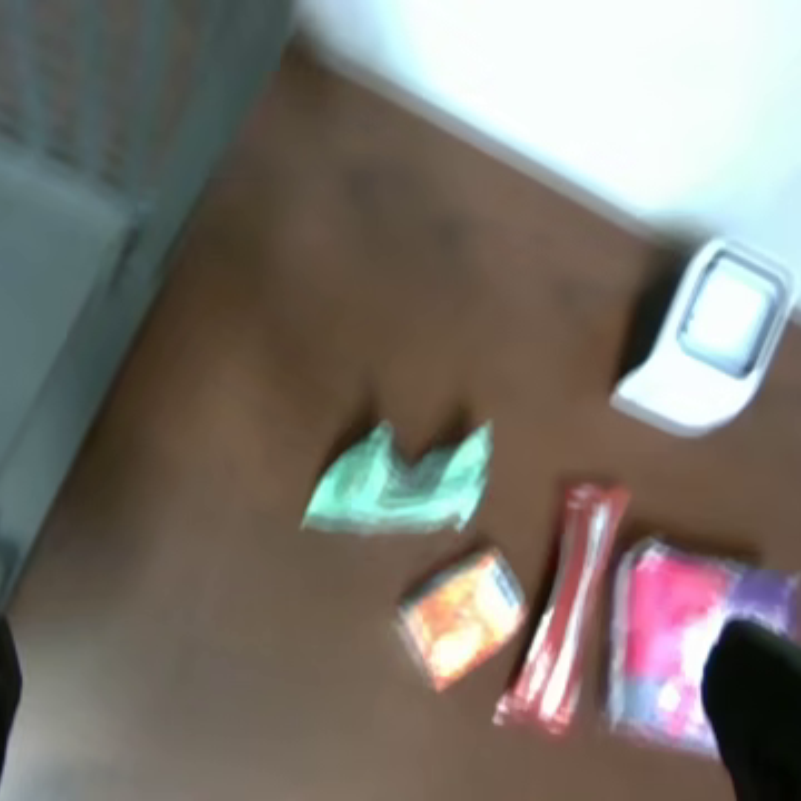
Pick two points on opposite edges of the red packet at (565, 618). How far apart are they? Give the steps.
Real size ≈ 17.4 cm
Opposite edges: (531, 723), (607, 490)
Size in pixels = √((607 - 531)² + (723 - 490)²) = 245 px
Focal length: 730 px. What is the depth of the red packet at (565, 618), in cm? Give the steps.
Depth = focal length · real size / size in pixels = 730 · 17.4 / 245 = 51.8 cm
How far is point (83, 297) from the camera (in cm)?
45.6
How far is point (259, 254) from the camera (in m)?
0.531
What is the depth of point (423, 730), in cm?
48.5
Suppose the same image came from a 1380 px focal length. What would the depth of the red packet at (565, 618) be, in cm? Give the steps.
Depth = focal length · real size / size in pixels = 1380 · 17.4 / 245 = 98.0 cm
